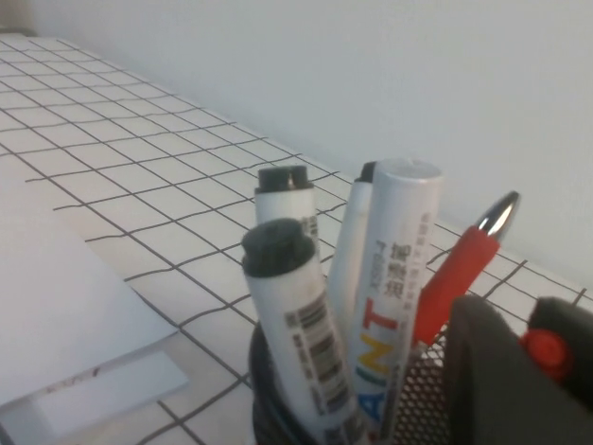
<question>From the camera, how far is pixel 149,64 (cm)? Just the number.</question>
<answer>68.4</answer>
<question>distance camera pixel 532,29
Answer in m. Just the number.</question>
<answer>0.423</answer>
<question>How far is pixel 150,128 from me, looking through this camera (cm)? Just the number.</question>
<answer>55.1</answer>
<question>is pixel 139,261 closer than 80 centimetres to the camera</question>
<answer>Yes</answer>
